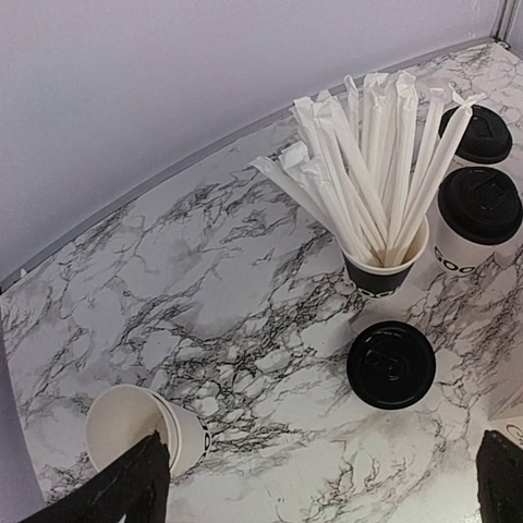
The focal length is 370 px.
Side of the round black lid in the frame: right.
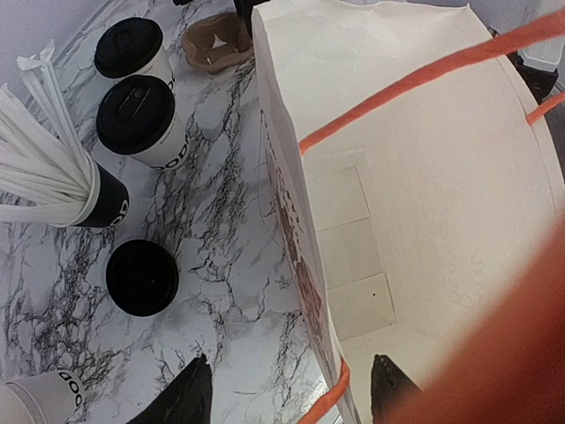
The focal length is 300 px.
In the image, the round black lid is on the left.
